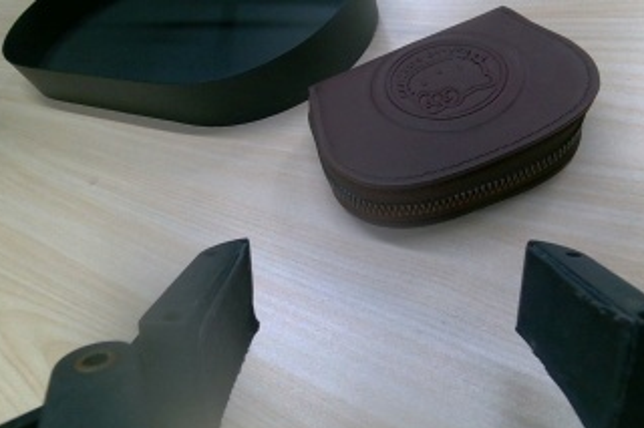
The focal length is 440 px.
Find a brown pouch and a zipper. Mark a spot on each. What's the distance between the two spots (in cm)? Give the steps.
Brown pouch: pixel (447, 123), depth ≈ 16.2 cm
Zipper: pixel (477, 195), depth ≈ 16.0 cm
Difference across the image ≈ 2.9 cm
Depth difference = 16.2 − 16.0 = 0.2 cm
Distance = √(difference across the image² + depth difference²) = √(2.9² + 0.2²) = 2.9 cm
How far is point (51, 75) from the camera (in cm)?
27.7
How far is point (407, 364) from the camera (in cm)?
14.4
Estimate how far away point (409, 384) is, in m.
0.14
